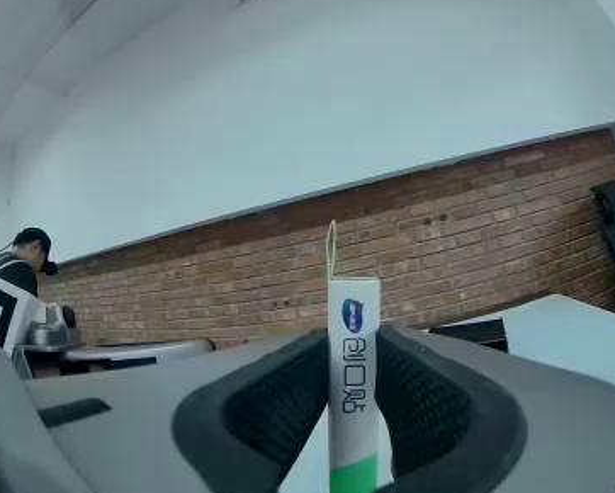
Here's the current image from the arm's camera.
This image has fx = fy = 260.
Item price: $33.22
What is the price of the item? The item's price is $33.22.
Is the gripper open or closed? The gripper is closed around an object.
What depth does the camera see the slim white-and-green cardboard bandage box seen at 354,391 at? The depth is 0.11 meters.
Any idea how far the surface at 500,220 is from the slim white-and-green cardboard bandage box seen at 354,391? Around 1.13 meters, point to point.
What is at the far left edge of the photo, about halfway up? It is a person wearing a dark cap.
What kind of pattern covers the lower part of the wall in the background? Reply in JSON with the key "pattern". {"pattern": "brick"}
